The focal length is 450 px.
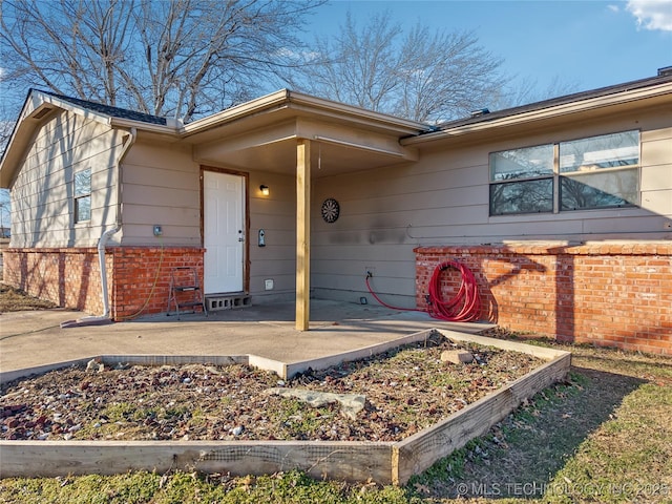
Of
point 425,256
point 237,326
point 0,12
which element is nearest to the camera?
point 237,326

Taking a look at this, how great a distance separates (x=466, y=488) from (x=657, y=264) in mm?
3731

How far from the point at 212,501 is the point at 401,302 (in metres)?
5.36

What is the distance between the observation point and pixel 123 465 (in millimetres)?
2275

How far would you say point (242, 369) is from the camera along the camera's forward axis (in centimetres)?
383

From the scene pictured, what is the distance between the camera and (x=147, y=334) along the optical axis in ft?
16.7

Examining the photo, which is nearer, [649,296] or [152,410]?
[152,410]

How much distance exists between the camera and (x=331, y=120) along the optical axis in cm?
543

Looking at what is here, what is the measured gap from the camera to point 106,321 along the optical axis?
230 inches

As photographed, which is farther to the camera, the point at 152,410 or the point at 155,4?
the point at 155,4

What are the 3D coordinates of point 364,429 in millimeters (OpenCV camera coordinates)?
(169, 1039, 2605)

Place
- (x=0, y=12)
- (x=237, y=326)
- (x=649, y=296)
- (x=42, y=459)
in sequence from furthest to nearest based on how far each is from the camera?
(x=0, y=12), (x=237, y=326), (x=649, y=296), (x=42, y=459)

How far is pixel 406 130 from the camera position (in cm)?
623

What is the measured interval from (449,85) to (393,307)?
40.2 ft

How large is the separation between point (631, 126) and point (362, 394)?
4275 millimetres

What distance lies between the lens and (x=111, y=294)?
598 cm

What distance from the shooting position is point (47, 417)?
9.32ft

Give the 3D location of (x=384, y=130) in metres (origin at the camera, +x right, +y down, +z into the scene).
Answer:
(0.67, -1.66, 6.10)

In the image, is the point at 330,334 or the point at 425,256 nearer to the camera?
the point at 330,334

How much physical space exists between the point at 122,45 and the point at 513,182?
14.3 metres

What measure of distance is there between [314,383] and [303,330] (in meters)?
1.72

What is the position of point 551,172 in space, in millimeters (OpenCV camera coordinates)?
(2686, -987, 5559)

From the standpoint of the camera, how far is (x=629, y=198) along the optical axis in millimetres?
4949
